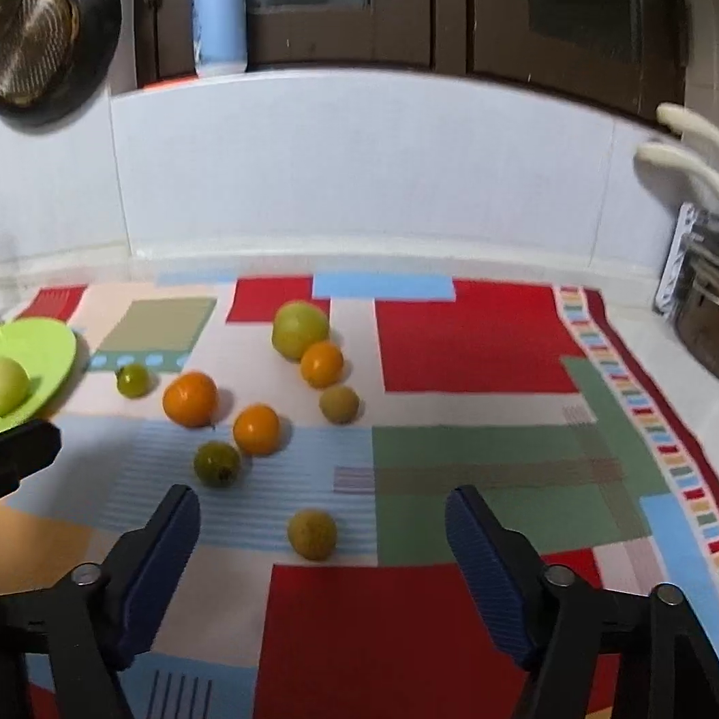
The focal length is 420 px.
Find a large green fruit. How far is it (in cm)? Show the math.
Pixel: (299, 322)
Endpoints: (274, 346), (321, 309)
Span in the image = sqrt((321 - 274)**2 + (346 - 309)**2) = 60 px
Real span ~ 4.9 cm
Distance = focal length * real span / span in the image = 420 * 4.9 / 60 = 34.3 cm
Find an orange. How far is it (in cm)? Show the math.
Pixel: (189, 402)
Endpoints: (181, 424), (199, 372)
Span in the image = sqrt((199 - 181)**2 + (424 - 372)**2) = 55 px
Real span ~ 3.9 cm
Distance = focal length * real span / span in the image = 420 * 3.9 / 55 = 29.8 cm
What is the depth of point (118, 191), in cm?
43.4
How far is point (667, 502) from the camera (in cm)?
21.9
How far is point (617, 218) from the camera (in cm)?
41.7
